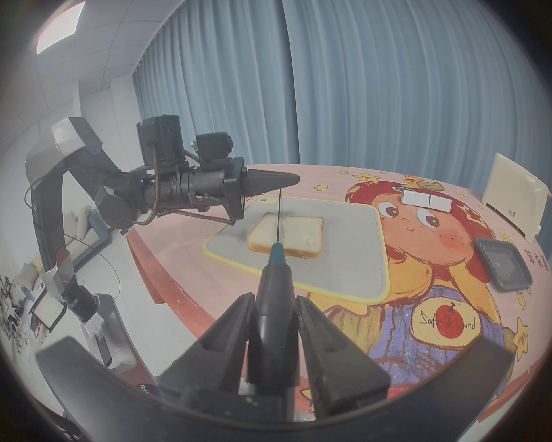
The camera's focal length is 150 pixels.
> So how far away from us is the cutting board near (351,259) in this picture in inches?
6.6 inches
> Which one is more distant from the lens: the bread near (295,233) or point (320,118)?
Point (320,118)
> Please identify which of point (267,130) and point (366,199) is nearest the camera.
Point (366,199)
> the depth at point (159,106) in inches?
56.1 inches
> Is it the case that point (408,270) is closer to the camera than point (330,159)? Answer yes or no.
Yes
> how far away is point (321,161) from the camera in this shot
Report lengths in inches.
38.8 inches
